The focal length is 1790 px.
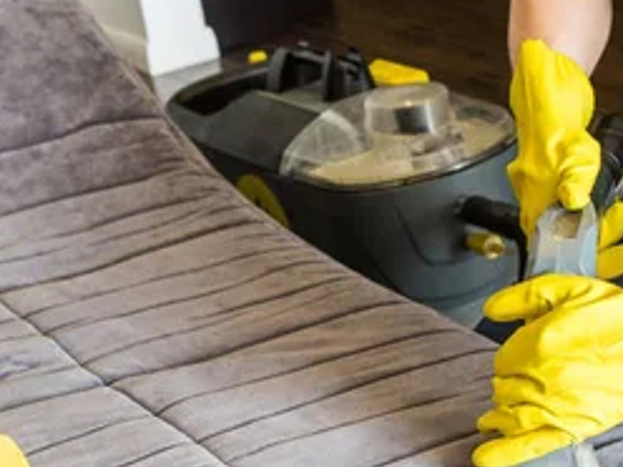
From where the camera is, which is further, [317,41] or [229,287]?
[317,41]

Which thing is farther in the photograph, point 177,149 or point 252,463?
point 177,149

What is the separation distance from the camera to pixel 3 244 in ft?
6.77

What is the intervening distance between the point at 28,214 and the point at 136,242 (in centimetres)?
18

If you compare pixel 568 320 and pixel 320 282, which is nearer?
pixel 568 320

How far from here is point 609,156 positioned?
5.25 feet

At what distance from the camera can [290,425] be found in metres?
1.53

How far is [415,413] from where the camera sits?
1520 millimetres

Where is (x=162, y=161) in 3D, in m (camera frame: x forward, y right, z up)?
(2.19, -0.18, 0.09)

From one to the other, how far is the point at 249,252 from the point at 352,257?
444 millimetres

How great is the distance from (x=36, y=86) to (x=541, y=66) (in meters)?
0.76

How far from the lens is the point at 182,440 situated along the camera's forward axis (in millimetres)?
1552

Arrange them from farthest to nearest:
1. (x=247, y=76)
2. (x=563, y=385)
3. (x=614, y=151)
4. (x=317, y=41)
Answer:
(x=317, y=41), (x=247, y=76), (x=614, y=151), (x=563, y=385)

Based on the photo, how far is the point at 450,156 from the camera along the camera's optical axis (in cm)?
230

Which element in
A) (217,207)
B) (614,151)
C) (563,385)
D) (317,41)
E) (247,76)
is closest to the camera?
(563,385)

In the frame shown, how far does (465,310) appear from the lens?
2.43 m

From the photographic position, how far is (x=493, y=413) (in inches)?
55.6

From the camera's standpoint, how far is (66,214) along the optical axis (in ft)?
6.91

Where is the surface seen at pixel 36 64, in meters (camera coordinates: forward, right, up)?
(2.21, -0.33, 0.21)

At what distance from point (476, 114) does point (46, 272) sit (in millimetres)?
714

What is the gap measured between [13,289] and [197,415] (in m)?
0.44

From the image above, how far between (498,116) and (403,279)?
26 cm

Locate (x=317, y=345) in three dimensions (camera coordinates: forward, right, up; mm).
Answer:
(1677, 6, -104)
